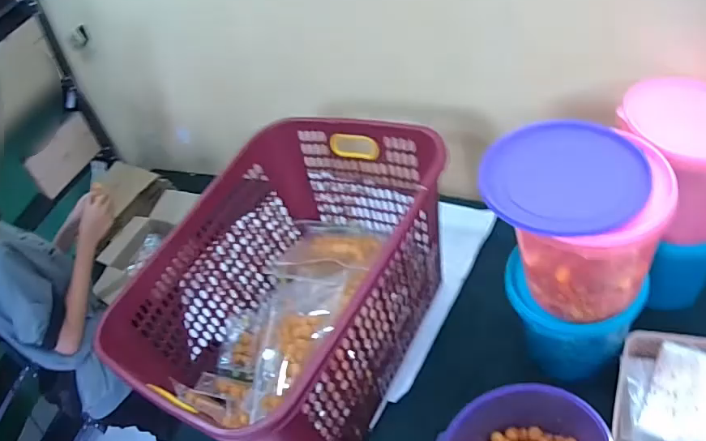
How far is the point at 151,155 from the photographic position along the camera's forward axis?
5.962ft

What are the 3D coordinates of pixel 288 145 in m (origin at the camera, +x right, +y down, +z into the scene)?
(-0.134, -0.148, 0.986)

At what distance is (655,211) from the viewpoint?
48.1 centimetres

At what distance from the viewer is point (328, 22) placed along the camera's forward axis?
3.580ft

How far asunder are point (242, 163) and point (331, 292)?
36.4 cm

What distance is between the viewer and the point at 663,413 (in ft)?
1.83

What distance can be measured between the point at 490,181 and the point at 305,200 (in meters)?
0.54

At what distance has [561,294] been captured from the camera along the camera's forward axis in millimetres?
576

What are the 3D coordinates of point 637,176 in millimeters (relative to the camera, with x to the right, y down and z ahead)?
(322, -59, 504)

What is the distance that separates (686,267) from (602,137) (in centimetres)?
28.2

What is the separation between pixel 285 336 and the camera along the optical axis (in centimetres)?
75.7

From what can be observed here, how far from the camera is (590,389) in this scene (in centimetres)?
68.9

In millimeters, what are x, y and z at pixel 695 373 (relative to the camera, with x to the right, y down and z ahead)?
(497, 224, 581)

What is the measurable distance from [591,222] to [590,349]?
0.26m

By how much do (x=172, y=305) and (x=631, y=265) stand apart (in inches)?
29.65

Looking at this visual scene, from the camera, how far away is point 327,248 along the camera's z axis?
938 mm

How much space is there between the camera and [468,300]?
3.034 ft
